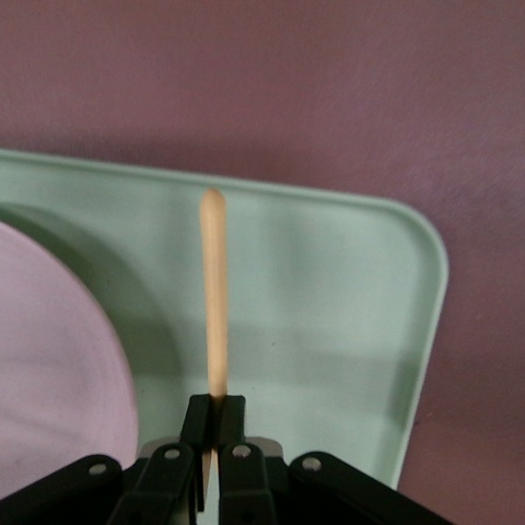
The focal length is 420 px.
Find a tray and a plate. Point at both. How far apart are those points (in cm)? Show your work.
Tray: pixel (338, 276), depth ≈ 19.9 cm
Plate: pixel (18, 385), depth ≈ 22.6 cm
Difference across the image ≈ 17.7 cm
Depth difference = 22.6 − 19.9 = 2.7 cm
Distance = √(difference across the image² + depth difference²) = √(17.7² + 2.7²) = 17.9 cm
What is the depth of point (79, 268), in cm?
21.2
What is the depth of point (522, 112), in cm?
17.9
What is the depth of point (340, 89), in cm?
18.5
